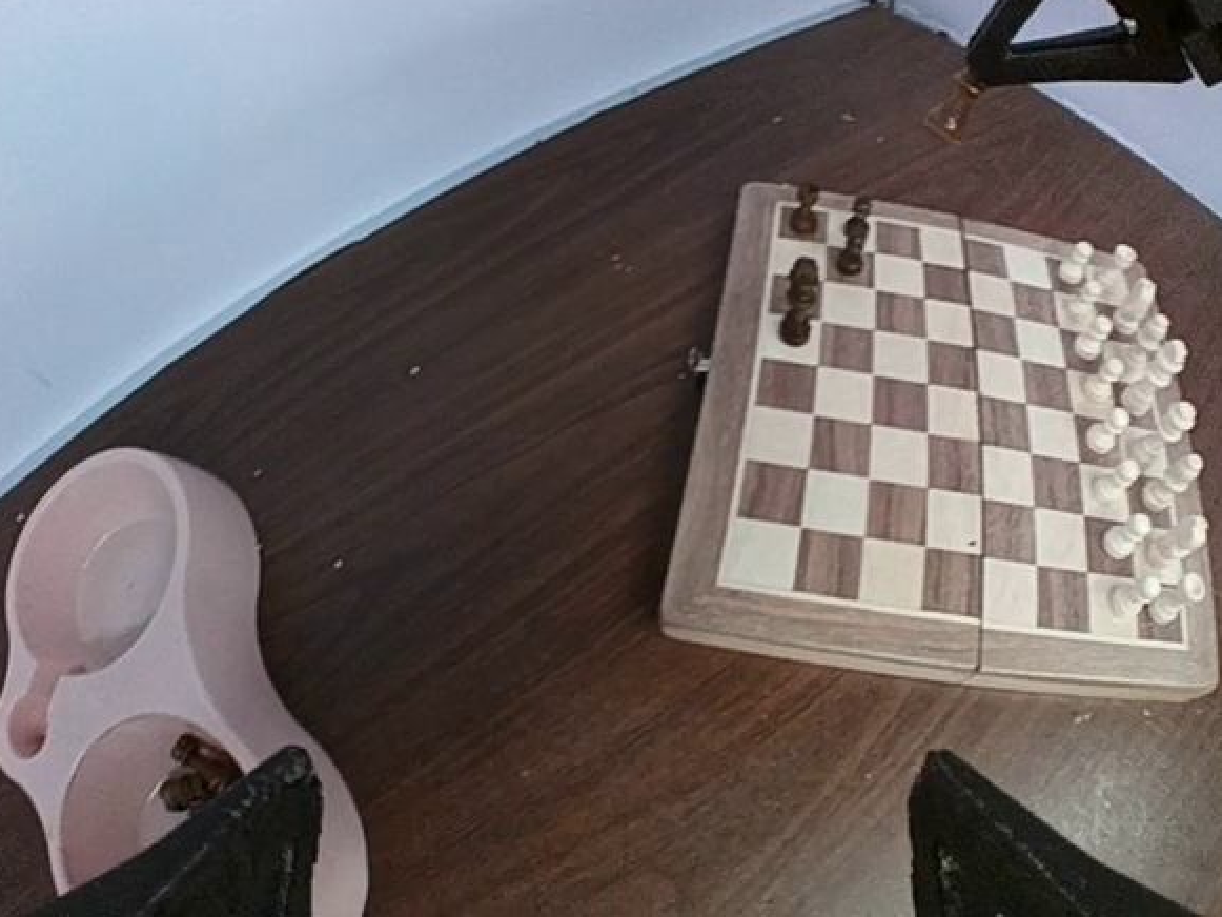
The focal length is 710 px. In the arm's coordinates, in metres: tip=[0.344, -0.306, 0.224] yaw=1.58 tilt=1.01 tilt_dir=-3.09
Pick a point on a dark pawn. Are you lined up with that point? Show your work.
Dark pawn: at (804, 280)
Spot straight below the gripper: (651, 832)
Error right in the picture ≈ 0.080 m
Error up in the picture ≈ 0.233 m
Picture right, in the arm's axes = (cos(yaw), sin(yaw)) = (cos(1.58), sin(1.58)) = (-0.009, 1.000)
Picture up, in the arm's axes = (-sin(yaw), cos(yaw)) = (-1.000, -0.009)
Move = error right × picture right + error up × picture up = 0.080 × (-0.009, 1.000) + 0.233 × (-1.000, -0.009) = (-0.234, 0.078) m
Goal = tip + move = (0.344, -0.306) + (-0.234, 0.078) = (0.110, -0.228) m
Distance to move = √((-0.234)² + 0.078²) = 0.247 m
Lined up (within 0.02 m)? 0.247 ≥ 0.02, so no
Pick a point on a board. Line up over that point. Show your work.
Board: at (892, 516)
Spot straight below the gripper: (651, 832)
Error right in the picture ≈ 0.114 m
Error up in the picture ≈ 0.132 m
Picture right, in the arm's axes = (cos(yaw), sin(yaw)) = (cos(1.58), sin(1.58)) = (-0.009, 1.000)
Picture up, in the arm's axes = (-sin(yaw), cos(yaw)) = (-1.000, -0.009)
Move = error right × picture right + error up × picture up = 0.114 × (-0.009, 1.000) + 0.132 × (-1.000, -0.009) = (-0.133, 0.113) m
Goal = tip + move = (0.344, -0.306) + (-0.133, 0.113) = (0.211, -0.193) m
Distance to move = √((-0.133)² + 0.113²) = 0.175 m
Lined up before the move (within 0.02 m)? 0.175 ≥ 0.02, so no
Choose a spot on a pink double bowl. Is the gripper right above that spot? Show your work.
Pink double bowl: at (135, 560)
Spot straight below the gripper: (651, 832)
Error right in the picture ≈ -0.290 m
Error up in the picture ≈ 0.117 m
Picture right, in the arm's axes = (cos(yaw), sin(yaw)) = (cos(1.58), sin(1.58)) = (-0.009, 1.000)
Picture up, in the arm's axes = (-sin(yaw), cos(yaw)) = (-1.000, -0.009)
Move = error right × picture right + error up × picture up = -0.290 × (-0.009, 1.000) + 0.117 × (-1.000, -0.009) = (-0.114, -0.291) m
Goal = tip + move = (0.344, -0.306) + (-0.114, -0.291) = (0.230, -0.597) m
Distance to move = √((-0.114)² + (-0.291)²) = 0.313 m
Lined up (within 0.02 m)? 0.313 ≥ 0.02, so no
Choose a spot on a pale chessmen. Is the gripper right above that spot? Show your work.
Pale chessmen: at (1172, 600)
Spot straight below the gripper: (651, 832)
Error right in the picture ≈ 0.252 m
Error up in the picture ≈ 0.070 m
Picture right, in the arm's axes = (cos(yaw), sin(yaw)) = (cos(1.58), sin(1.58)) = (-0.009, 1.000)
Picture up, in the arm's axes = (-sin(yaw), cos(yaw)) = (-1.000, -0.009)
Move = error right × picture right + error up × picture up = 0.252 × (-0.009, 1.000) + 0.070 × (-1.000, -0.009) = (-0.072, 0.251) m
Goal = tip + move = (0.344, -0.306) + (-0.072, 0.251) = (0.272, -0.055) m
Distance to move = √((-0.072)² + 0.251²) = 0.261 m
Lined up (within 0.02 m)? 0.261 ≥ 0.02, so no
